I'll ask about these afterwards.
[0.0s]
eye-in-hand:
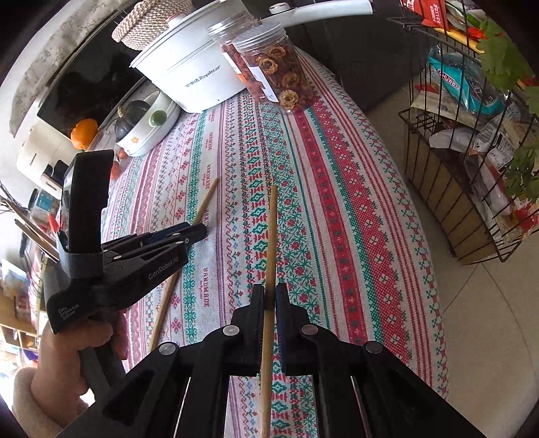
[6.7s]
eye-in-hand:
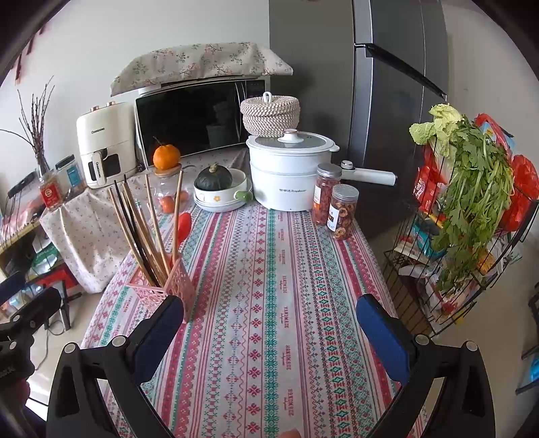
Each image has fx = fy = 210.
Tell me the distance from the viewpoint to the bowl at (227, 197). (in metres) 0.519m
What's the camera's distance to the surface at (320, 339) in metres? 0.288m
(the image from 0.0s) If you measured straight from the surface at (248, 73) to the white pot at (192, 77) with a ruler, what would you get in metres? 0.094m
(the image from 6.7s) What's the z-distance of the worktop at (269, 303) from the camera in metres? 0.345m
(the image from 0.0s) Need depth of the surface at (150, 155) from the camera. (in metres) 0.366m
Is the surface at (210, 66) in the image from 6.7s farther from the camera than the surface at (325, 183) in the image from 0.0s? Yes
